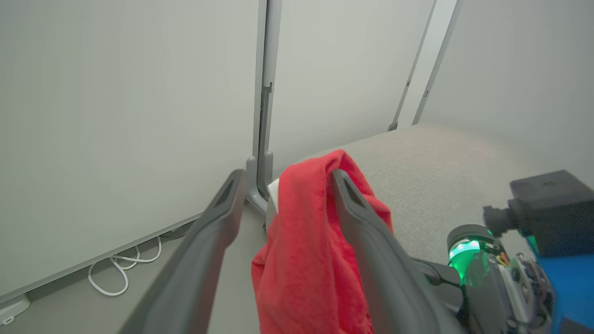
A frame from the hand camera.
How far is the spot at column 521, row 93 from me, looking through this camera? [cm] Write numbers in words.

one hundred one centimetres

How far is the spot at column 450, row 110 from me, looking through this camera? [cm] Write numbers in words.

one hundred twenty-five centimetres

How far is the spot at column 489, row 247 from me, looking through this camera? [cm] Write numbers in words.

seventeen centimetres

